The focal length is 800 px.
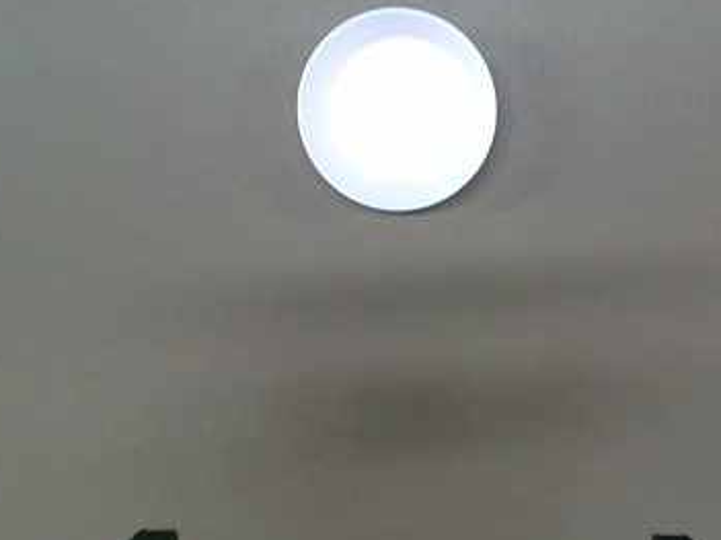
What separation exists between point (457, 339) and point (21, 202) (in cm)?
30.4

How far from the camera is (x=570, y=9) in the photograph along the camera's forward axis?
488 mm

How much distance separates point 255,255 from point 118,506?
0.692 ft

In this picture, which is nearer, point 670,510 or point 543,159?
point 543,159

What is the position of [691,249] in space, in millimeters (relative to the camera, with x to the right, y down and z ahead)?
(220, -14, 507)

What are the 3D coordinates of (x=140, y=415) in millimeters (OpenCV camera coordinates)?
(-150, 101, 581)

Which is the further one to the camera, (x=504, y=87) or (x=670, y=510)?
(x=670, y=510)

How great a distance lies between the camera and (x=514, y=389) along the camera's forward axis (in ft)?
1.778

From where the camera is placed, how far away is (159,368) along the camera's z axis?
0.572 meters

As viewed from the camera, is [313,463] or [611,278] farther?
[313,463]

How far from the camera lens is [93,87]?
21.20 inches

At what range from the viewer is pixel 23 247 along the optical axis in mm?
566

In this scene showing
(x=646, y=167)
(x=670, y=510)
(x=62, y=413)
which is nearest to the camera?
(x=646, y=167)

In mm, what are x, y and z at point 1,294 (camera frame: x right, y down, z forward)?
(-241, 16, 575)

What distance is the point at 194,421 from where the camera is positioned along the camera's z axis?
0.577m

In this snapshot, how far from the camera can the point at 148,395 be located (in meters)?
0.577

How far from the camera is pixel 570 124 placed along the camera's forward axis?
1.648ft

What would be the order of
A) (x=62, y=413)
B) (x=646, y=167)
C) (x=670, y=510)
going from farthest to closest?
(x=62, y=413)
(x=670, y=510)
(x=646, y=167)

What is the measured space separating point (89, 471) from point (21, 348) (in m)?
0.099

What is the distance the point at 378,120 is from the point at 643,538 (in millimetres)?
348

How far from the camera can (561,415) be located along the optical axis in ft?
1.775

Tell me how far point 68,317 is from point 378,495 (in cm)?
24.6

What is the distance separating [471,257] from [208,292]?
179mm
